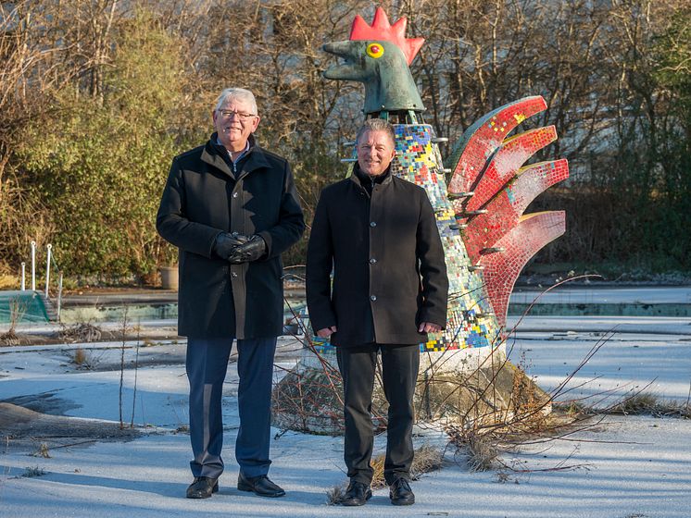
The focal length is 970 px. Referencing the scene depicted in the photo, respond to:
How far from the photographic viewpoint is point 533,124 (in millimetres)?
24188

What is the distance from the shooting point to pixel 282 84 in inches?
1051

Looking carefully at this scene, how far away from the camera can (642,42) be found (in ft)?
76.0

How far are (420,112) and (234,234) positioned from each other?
7.88 feet

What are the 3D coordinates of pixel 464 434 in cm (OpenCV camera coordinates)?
(67, 98, 546)

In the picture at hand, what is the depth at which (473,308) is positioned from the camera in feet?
20.6

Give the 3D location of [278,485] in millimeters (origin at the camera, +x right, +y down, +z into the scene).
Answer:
(-335, 1130, 4863)

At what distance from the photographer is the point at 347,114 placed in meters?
26.0

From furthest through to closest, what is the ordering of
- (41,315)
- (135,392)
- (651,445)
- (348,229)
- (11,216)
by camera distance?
(11,216) > (41,315) > (135,392) > (651,445) > (348,229)

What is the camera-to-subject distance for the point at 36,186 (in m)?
21.2

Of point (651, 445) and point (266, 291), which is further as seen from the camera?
point (651, 445)

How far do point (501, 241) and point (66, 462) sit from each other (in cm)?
317

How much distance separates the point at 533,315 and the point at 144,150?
409 inches

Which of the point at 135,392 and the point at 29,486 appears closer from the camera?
the point at 29,486

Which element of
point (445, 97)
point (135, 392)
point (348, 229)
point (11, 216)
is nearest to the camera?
point (348, 229)

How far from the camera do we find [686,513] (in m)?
4.25

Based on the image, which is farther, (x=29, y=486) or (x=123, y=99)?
(x=123, y=99)

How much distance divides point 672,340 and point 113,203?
44.9 feet

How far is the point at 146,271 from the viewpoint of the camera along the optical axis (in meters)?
21.4

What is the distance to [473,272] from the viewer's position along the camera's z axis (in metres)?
6.45

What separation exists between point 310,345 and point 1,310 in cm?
1003

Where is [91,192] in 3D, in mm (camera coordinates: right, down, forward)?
(-5488, -1430, 21031)

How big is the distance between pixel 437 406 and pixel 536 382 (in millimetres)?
2036
